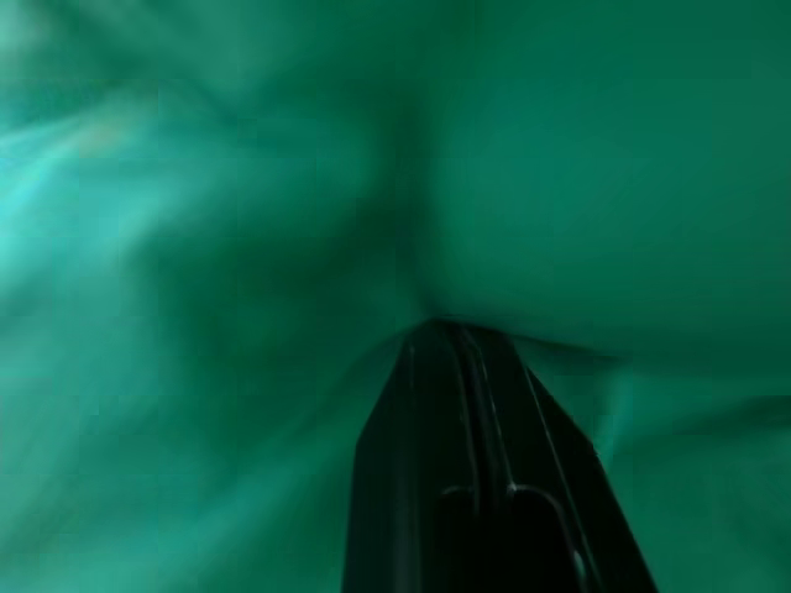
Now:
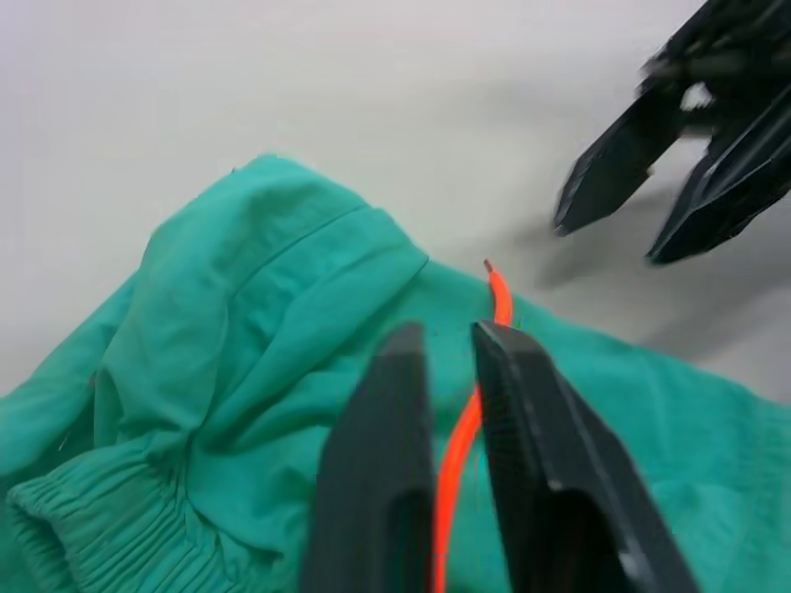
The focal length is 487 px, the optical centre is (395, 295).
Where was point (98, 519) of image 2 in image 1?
out of view
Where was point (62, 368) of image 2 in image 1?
out of view
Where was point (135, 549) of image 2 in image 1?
out of view
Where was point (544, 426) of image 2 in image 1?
on the gripper
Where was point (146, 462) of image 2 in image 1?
out of view
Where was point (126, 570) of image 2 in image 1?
out of view
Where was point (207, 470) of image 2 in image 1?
out of view
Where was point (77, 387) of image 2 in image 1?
out of view
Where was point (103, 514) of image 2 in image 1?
out of view
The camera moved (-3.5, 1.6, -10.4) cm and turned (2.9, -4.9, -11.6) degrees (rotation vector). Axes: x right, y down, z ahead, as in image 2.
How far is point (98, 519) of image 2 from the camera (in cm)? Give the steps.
In image 1: out of view, so can't triangulate
Depth ≈ 12.7 cm
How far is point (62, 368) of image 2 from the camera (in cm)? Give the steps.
In image 1: out of view, so can't triangulate
Depth ≈ 16.5 cm
